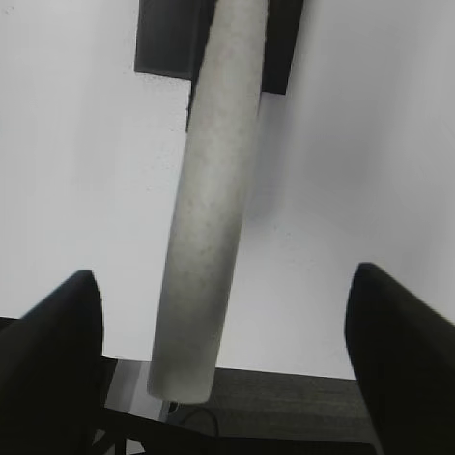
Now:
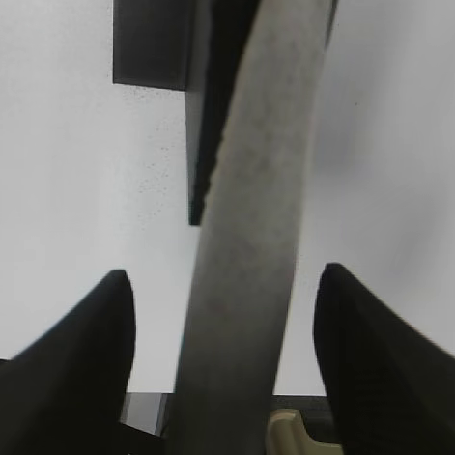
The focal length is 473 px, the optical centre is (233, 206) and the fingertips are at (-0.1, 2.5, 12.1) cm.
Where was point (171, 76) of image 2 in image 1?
[182, 67]
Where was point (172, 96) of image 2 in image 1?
[183, 85]
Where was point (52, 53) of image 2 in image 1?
[87, 45]
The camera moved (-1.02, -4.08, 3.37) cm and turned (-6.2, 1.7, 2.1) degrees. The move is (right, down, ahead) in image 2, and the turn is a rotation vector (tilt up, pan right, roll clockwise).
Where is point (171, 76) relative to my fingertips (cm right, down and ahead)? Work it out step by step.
In image 1: (182, 67)
Lens distortion: small
Corrected for the turn = (182, 67) rotated by (6.2, -1.7, -2.1) degrees = (159, 11)
Parallax in y = 11 - 76 = -65 px
Pixels from centre = 11 - 206 = -195 px
Depth = (focal length × move down - pixels from centre × move ahead) / parallax = (473 × (-4.08) - (-195) × 3.37) / (-65) = (-1929.84 - (-657.15)) / (-65) = -1272.69 / (-65) = 19.6 cm
Right of the camera = (x - centre x) × depth / focal length = (171 - 233) × 19.6 / 473 = -2.6 cm
Down from the camera = (y - centre y) × depth / focal length = (76 - 206) × 19.6 / 473 = -5.4 cm
From the fingertips = (right, down, depth) - fingertips = (-2.6, -5.4, 19.6) - (-0.1, 2.5, 12.1) = (-2.5, -7.9, 7.5) cm
Between the fingers? no
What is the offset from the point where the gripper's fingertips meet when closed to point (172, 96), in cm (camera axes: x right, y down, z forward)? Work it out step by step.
In image 1: (183, 85)
Lens distortion: small
Corrected for the turn = (183, 85) rotated by (6.2, -1.7, -2.1) degrees = (161, 30)
Parallax in y = 30 - 96 = -66 px
Pixels from centre = 30 - 206 = -176 px
Depth = (focal length × move down - pixels from centre × move ahead) / parallax = (473 × (-4.08) - (-176) × 3.37) / (-66) = (-1929.84 - (-593.12)) / (-66) = -1336.72 / (-66) = 20.3 cm
Right of the camera = (x - centre x) × depth / focal length = (172 - 233) × 20.3 / 473 = -2.6 cm
Down from the camera = (y - centre y) × depth / focal length = (96 - 206) × 20.3 / 473 = -4.7 cm
From the fingertips = (right, down, depth) - fingertips = (-2.6, -4.7, 20.3) - (-0.1, 2.5, 12.1) = (-2.5, -7.2, 8.2) cm
Between the fingers? no
